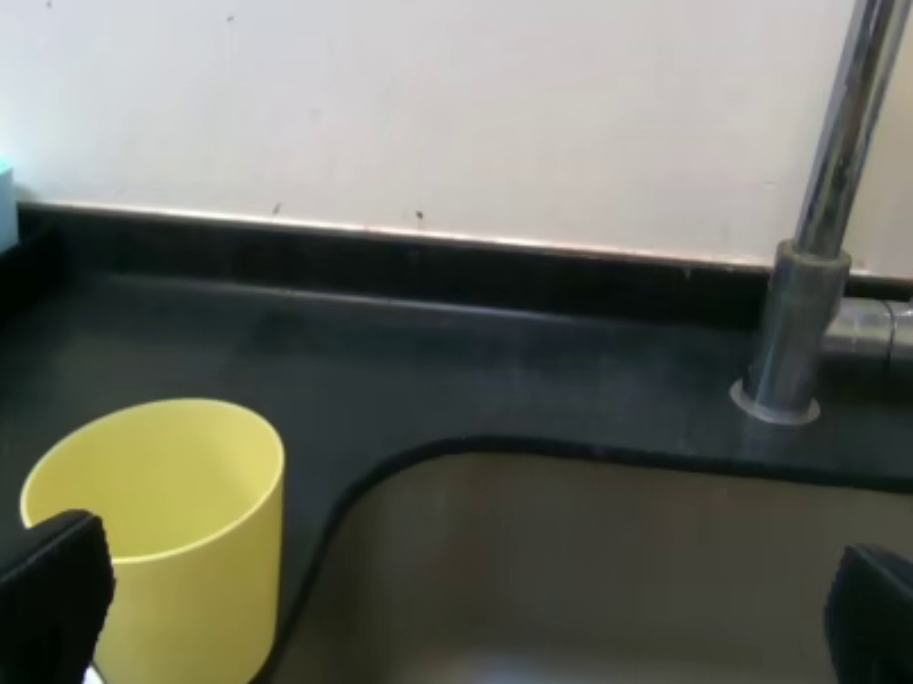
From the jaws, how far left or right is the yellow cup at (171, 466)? Left: 107 mm.
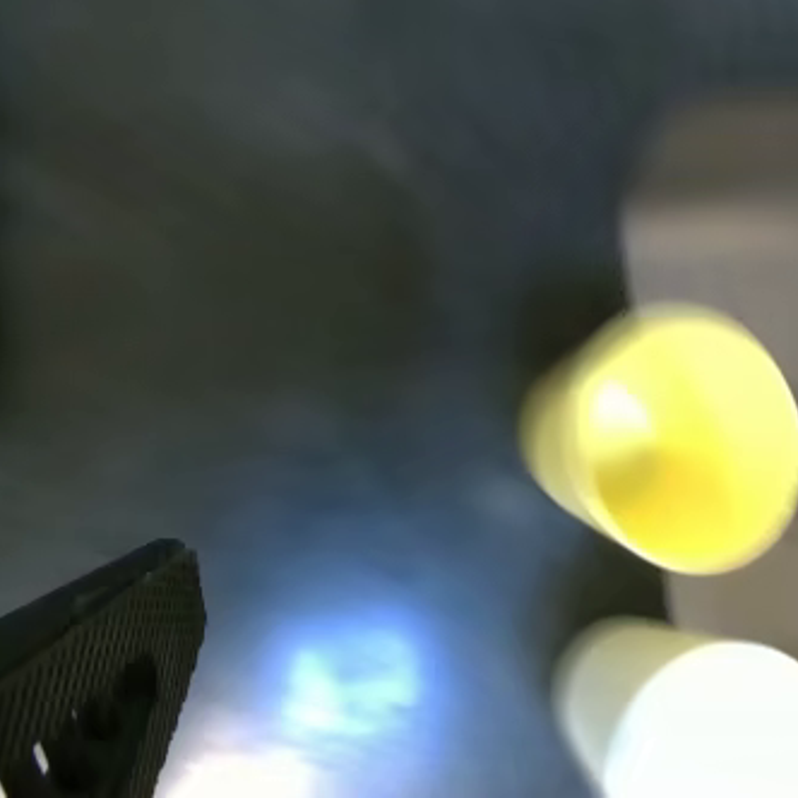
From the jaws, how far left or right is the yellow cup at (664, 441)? Right: 51 mm.
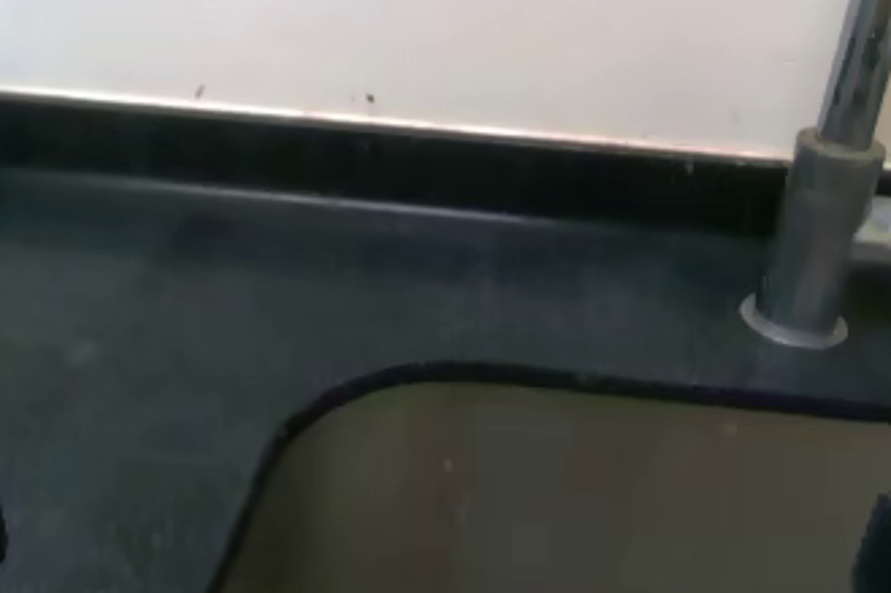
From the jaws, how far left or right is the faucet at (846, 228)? Right: 174 mm.
